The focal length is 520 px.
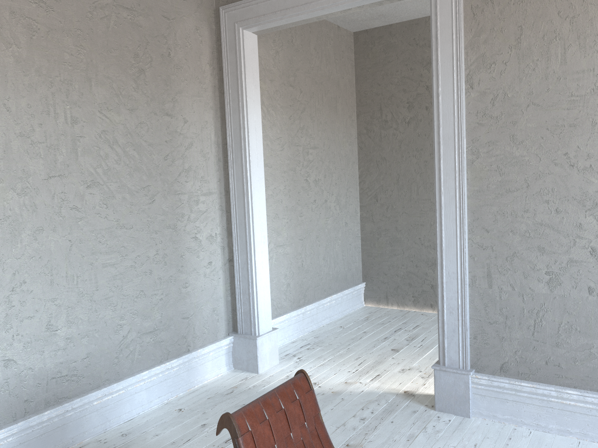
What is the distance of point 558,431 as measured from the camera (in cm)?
306

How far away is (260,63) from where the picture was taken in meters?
4.69

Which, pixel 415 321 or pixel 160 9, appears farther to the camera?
pixel 415 321

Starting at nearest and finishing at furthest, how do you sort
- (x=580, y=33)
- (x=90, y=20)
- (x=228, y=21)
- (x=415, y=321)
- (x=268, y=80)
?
(x=580, y=33), (x=90, y=20), (x=228, y=21), (x=268, y=80), (x=415, y=321)

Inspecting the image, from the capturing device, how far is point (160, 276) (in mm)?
3745

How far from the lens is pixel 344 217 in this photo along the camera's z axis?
601 cm

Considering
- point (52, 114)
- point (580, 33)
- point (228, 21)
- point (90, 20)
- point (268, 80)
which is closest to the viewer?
point (580, 33)

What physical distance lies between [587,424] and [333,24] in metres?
4.60

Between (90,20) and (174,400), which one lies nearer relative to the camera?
(90,20)

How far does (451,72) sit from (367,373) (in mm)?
2383

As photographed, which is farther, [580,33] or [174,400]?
[174,400]

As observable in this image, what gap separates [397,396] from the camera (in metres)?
3.68

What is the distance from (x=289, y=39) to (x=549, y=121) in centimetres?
293

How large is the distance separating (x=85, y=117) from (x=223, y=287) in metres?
1.73

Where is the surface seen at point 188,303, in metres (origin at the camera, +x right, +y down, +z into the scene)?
(-1.02, 0.61, 3.98)

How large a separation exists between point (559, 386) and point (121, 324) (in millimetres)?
2793

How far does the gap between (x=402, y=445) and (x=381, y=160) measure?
370 cm

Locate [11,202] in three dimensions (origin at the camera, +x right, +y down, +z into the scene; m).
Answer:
(-1.72, -0.12, 2.87)

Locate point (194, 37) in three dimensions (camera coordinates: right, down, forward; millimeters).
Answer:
(-985, -1449, 4005)

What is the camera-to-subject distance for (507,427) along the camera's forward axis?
317 cm

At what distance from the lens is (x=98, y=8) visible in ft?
10.9

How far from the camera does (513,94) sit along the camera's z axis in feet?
9.98

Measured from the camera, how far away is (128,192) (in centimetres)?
351
